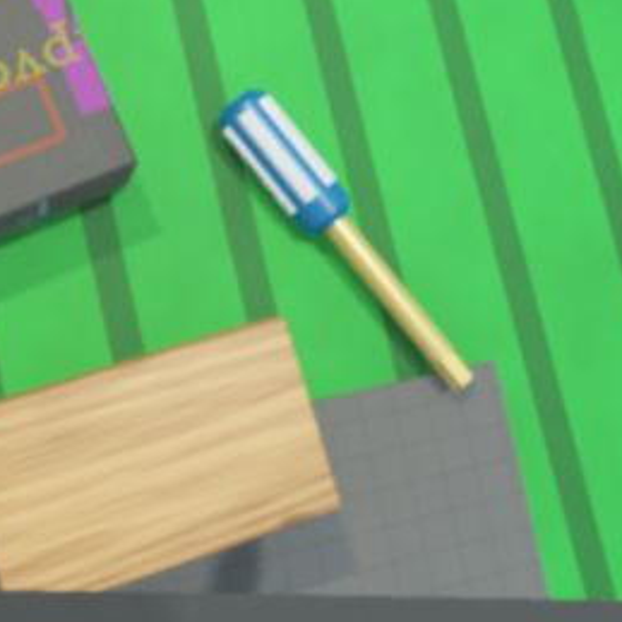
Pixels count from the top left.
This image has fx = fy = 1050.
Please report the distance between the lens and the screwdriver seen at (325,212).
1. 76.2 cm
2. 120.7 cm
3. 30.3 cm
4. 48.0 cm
3
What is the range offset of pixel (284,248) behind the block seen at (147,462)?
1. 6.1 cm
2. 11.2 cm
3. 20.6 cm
1
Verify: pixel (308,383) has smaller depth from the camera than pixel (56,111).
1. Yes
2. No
2
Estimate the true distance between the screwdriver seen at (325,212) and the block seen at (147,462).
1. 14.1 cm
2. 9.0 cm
2
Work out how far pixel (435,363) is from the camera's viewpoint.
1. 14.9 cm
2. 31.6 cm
2
